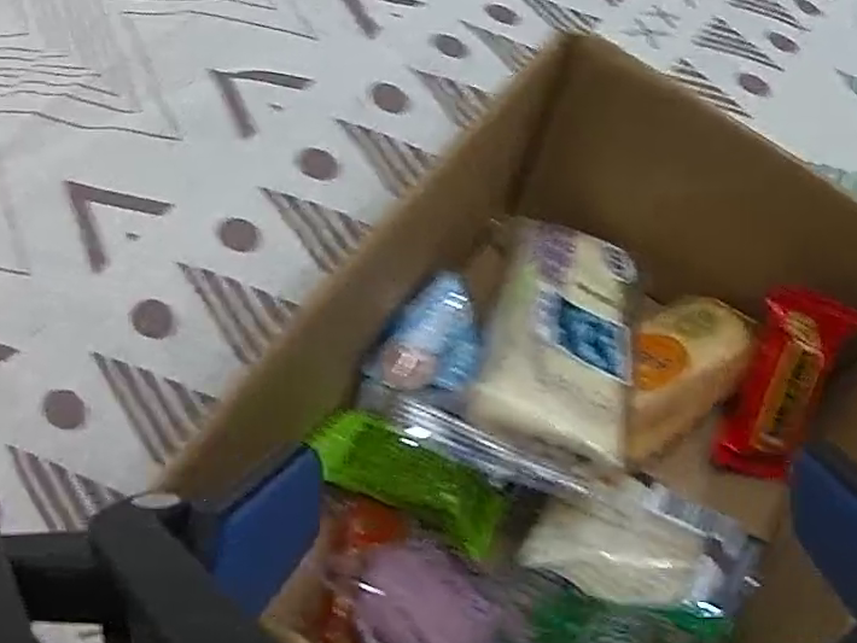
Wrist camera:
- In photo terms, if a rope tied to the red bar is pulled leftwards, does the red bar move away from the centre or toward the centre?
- toward the centre
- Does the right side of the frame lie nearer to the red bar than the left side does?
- yes
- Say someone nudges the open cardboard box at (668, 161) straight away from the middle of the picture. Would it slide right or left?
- right
